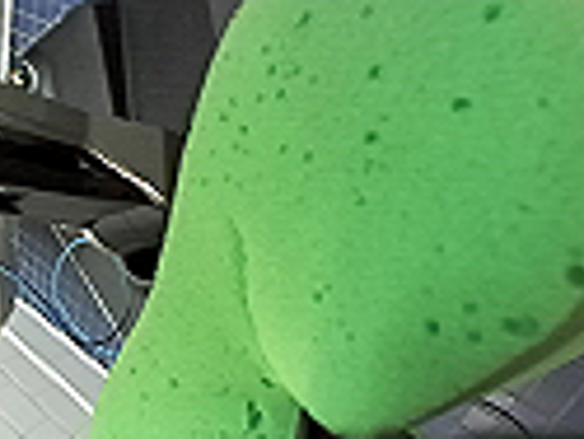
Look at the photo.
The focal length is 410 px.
[request] Check which of the spot at column 7, row 25 and the spot at column 151, row 212 is farther from the camera.
[reply] It's the spot at column 7, row 25.
[request] I want to know how far the spot at column 492, row 403 is from the camera.
[reply] It's roughly 744 mm from the lens.
[request] Compute the norm of the vector from the spot at column 123, row 226 to the spot at column 128, row 235.
[reply] 14 mm
[request] quick q: the spot at column 151, row 137 farther from cam than the spot at column 128, row 235? Answer yes or no.
[reply] No.
[request] how far away is the spot at column 170, row 175 from the spot at column 492, row 403
[reply] About 695 mm apart.
[request] Guess how far the spot at column 123, row 226 is from the lens.
[reply] Roughly 459 mm from the viewpoint.
[request] Find the distance between the spot at column 151, row 137 and the spot at column 151, row 212.
[reply] It comes to 88 mm.
